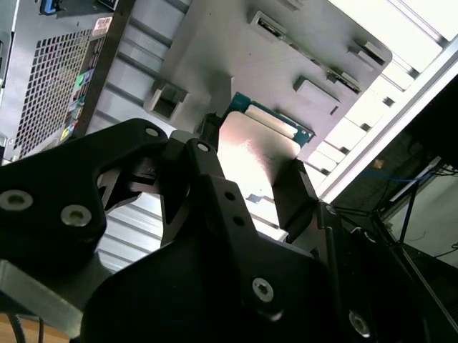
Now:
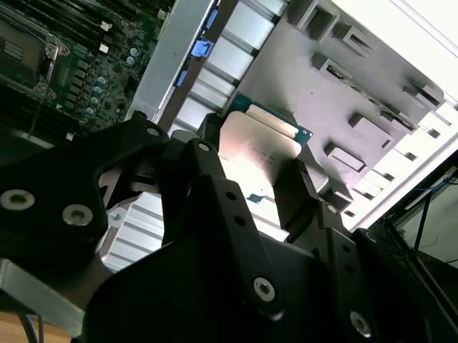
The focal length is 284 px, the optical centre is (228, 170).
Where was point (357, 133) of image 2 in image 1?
[303, 99]
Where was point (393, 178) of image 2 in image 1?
[348, 151]
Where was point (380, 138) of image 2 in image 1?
[328, 105]
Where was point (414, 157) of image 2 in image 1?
[369, 128]
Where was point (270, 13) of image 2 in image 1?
out of view
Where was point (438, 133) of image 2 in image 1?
[392, 102]
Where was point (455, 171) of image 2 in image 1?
[439, 161]
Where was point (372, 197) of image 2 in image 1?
[328, 173]
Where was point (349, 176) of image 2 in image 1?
hidden
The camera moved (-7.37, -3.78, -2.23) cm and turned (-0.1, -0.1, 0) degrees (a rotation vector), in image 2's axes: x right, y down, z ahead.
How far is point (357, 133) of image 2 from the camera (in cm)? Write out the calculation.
In image 1: (303, 99)
Lens distortion: small
Corrected for the turn = (303, 99) rotated by (0.1, 0.1, 0) degrees = (304, 98)
Shift in x = 304 - 357 = -53 px
Pixels from centre = 304 - 228 = 76 px
Depth = (focal length * move right - pixels from centre * move ahead) / shift = (284 * (-7.37) - 76 * (-2.23)) / (-53) = (-2093.08 - (-169.48)) / (-53) = -1923.6 / (-53) = 36.3 cm
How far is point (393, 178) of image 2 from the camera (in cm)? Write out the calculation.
In image 1: (348, 151)
Lens distortion: small
Corrected for the turn = (348, 151) rotated by (0.1, 0.1, 0) degrees = (349, 150)
Shift in x = 349 - 393 = -44 px
Pixels from centre = 349 - 228 = 121 px
Depth = (focal length * move right - pixels from centre * move ahead) / shift = (284 * (-7.37) - 121 * (-2.23)) / (-44) = (-2093.08 - (-269.83)) / (-44) = -1823.25 / (-44) = 41.4 cm
